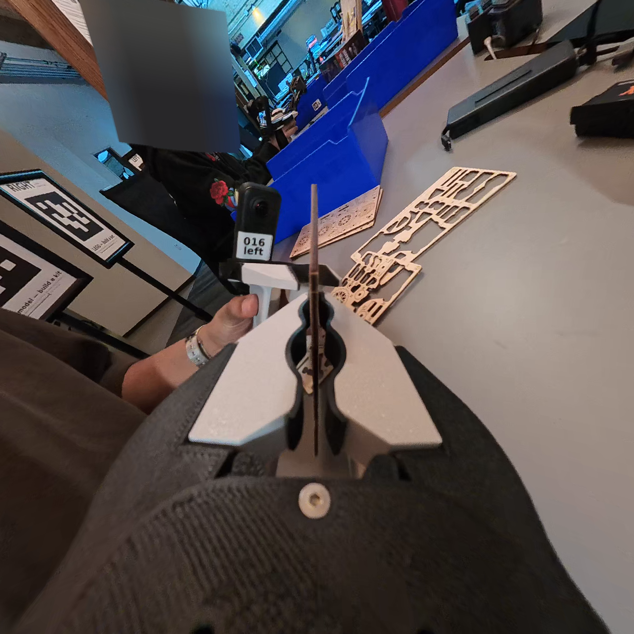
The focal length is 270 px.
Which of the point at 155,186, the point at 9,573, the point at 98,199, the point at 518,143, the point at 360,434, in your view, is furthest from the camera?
the point at 98,199

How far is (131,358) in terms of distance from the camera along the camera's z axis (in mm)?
359

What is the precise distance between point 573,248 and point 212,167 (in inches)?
41.87

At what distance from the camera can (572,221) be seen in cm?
19.7

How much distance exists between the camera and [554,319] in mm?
166

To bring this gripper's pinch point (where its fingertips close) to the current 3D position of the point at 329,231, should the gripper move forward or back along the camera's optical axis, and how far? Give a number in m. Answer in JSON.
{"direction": "forward", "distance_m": 0.280}

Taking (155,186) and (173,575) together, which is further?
(155,186)

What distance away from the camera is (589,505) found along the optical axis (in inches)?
4.59

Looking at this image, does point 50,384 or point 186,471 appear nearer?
point 186,471

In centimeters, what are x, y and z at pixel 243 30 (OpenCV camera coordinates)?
(-135.0, -527.0, 488.8)

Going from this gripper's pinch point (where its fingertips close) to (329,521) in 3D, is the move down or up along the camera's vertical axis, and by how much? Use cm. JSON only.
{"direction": "down", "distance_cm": 5.1}

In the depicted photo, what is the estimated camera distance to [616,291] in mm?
155

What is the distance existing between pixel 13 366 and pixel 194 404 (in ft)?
0.947

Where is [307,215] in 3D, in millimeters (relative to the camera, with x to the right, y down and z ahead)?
(-17, -189, 493)

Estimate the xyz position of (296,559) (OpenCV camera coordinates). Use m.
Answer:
(-0.003, 0.039, 0.043)

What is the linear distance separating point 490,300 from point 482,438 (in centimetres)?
16.7

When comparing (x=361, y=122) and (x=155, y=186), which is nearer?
(x=361, y=122)

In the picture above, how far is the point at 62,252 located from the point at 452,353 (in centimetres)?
443.2

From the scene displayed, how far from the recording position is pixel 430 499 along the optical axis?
50 mm

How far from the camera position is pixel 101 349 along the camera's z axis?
329mm

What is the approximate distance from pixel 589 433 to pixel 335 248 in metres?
0.330

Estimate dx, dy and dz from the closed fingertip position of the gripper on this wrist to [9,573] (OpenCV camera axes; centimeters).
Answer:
(-18.4, 16.8, 0.7)

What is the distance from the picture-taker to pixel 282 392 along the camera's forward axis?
7.6cm

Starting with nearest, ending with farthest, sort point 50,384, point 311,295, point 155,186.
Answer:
point 311,295 < point 50,384 < point 155,186

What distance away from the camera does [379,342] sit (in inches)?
3.78

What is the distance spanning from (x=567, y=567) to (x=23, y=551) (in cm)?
29.8

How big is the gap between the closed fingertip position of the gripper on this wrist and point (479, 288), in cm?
14.2
